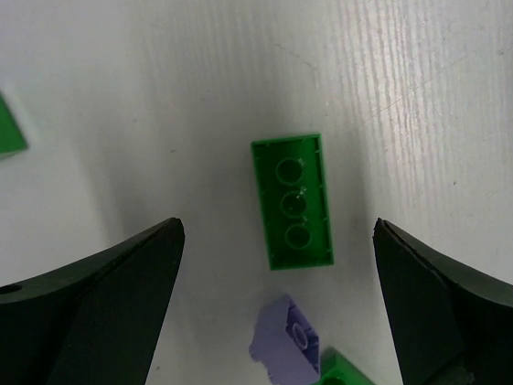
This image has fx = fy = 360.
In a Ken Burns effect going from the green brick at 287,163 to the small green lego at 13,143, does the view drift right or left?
left
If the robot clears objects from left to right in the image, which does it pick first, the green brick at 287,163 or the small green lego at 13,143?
the small green lego
